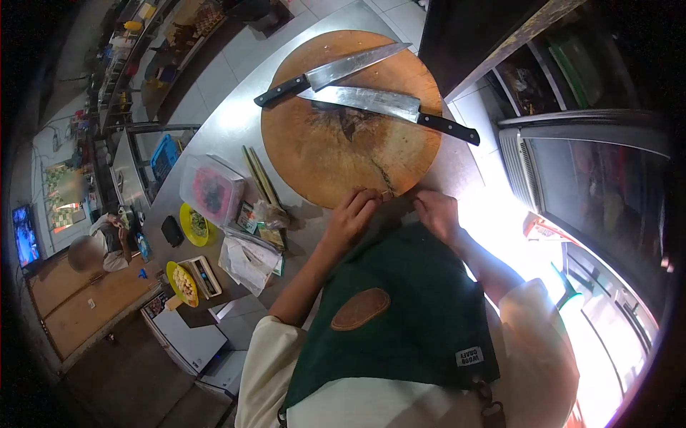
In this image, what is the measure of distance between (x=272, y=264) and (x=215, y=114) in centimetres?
51.5

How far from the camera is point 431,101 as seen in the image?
1.168 ft

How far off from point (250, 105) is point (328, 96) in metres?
0.292

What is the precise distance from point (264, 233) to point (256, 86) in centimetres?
44.3

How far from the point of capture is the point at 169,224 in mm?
739

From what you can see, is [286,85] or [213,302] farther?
[213,302]

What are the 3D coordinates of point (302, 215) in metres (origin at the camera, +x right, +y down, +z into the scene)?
(-0.105, 0.001, 0.581)

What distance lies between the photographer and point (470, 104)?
106.4 centimetres

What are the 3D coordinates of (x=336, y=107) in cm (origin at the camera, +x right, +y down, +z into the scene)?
(-1.0, -21.9, 40.6)

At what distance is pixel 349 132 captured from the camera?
1.369 feet

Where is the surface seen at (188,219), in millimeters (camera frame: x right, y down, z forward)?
(-585, 17, 688)

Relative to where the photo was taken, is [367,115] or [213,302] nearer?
[367,115]

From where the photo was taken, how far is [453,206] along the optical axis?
43.1cm

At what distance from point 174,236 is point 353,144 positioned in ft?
2.801

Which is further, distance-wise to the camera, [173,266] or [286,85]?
[173,266]

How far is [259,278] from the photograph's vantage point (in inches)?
26.23

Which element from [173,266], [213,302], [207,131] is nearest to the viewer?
[207,131]

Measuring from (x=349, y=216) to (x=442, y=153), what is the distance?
27.5 centimetres

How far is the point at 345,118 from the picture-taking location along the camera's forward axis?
0.410 metres

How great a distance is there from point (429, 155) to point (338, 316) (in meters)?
0.328

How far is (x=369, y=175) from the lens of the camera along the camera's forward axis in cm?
43.1

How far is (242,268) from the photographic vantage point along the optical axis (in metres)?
0.668

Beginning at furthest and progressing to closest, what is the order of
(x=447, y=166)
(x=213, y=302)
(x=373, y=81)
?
(x=213, y=302) > (x=447, y=166) > (x=373, y=81)
